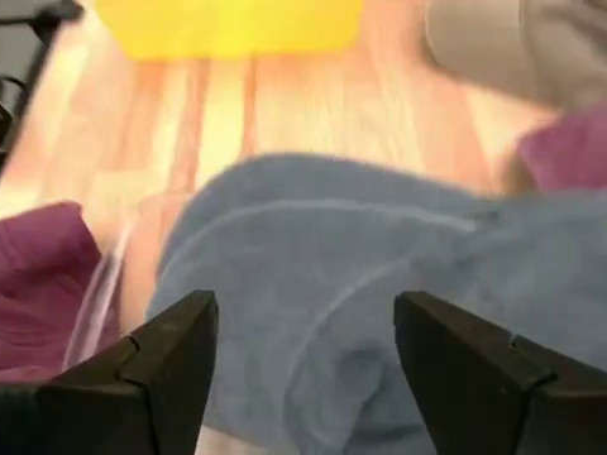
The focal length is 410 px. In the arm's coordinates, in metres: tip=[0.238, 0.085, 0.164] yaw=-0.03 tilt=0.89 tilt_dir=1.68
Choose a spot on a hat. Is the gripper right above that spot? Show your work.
Hat: pixel (569, 52)
Going straight down, the gripper lands at: (325, 389)
Gap right in the image ≈ 0.205 m
Gap up in the image ≈ 0.237 m
Image right, in the arm's axes = (cos(yaw), sin(yaw)) = (cos(-0.03), sin(-0.03)) = (1.000, -0.030)
Image up, in the arm's axes = (-sin(yaw), cos(yaw)) = (0.030, 1.000)
Move = gap right × image right + gap up × image up = 0.205 × (1.000, -0.030) + 0.237 × (0.030, 1.000) = (0.212, 0.231) m
Target = tip + move = (0.238, 0.085) + (0.212, 0.231) = (0.450, 0.316) m
Length of the move = √(0.212² + 0.231²) = 0.314 m
Lined up (within 0.02 m)? 0.314 ≥ 0.02, so no
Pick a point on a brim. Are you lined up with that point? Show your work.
Brim: pixel (473, 27)
Going straight down, the gripper lands at: (325, 389)
Gap right in the image ≈ 0.145 m
Gap up in the image ≈ 0.283 m
Image right, in the arm's axes = (cos(yaw), sin(yaw)) = (cos(-0.03), sin(-0.03)) = (1.000, -0.030)
Image up, in the arm's axes = (-sin(yaw), cos(yaw)) = (0.030, 1.000)
Move = gap right × image right + gap up × image up = 0.145 × (1.000, -0.030) + 0.283 × (0.030, 1.000) = (0.153, 0.279) m
Target = tip + move = (0.238, 0.085) + (0.153, 0.279) = (0.391, 0.364) m
Length of the move = √(0.153² + 0.279²) = 0.318 m
Lined up (within 0.02 m)? 0.318 ≥ 0.02, so no
